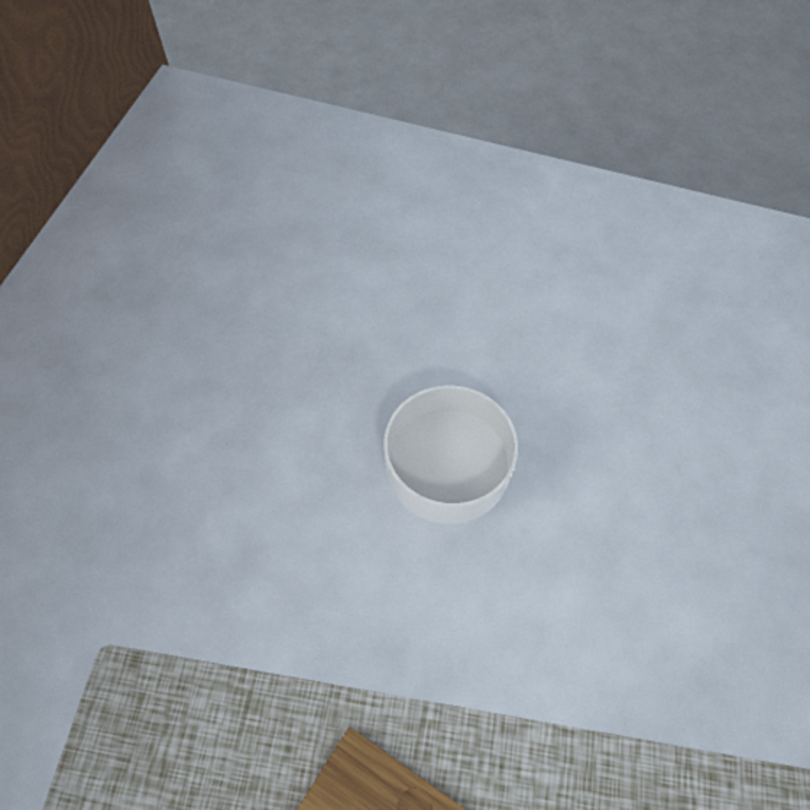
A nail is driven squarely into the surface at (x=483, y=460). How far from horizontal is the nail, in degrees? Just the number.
90
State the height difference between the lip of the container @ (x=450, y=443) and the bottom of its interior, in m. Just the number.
0.039
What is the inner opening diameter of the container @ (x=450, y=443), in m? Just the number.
0.110
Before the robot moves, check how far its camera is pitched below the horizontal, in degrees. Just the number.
61
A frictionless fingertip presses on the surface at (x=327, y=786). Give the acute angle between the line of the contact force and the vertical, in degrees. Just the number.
0
